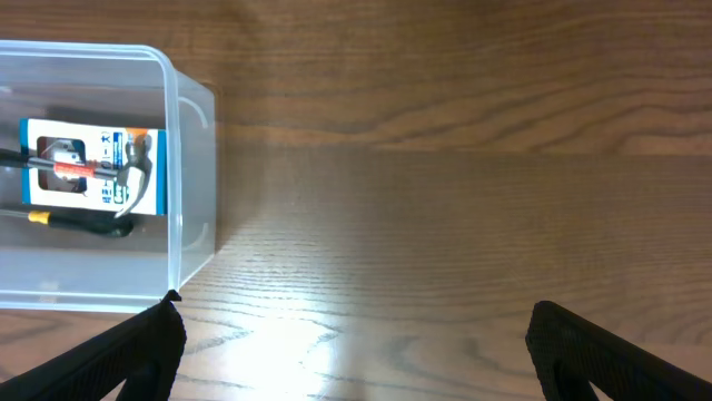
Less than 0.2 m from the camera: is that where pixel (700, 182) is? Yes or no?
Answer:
No
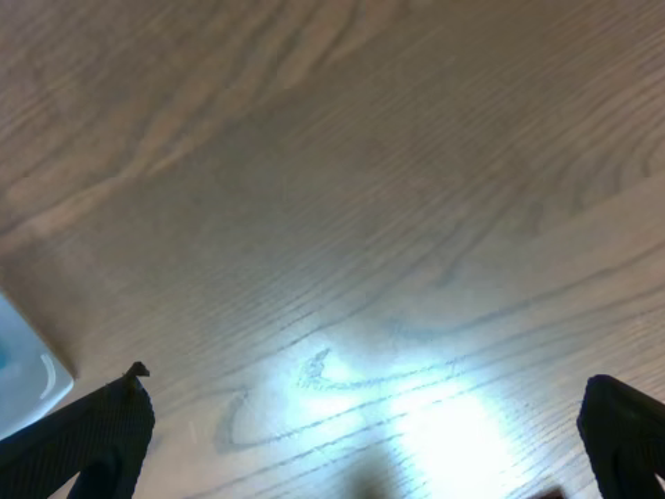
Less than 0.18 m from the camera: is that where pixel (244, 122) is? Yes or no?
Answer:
No
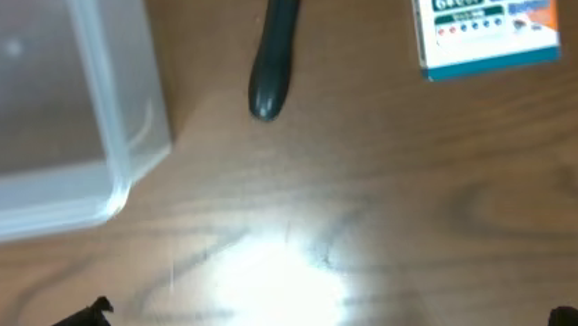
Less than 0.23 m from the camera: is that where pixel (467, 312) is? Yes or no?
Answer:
No
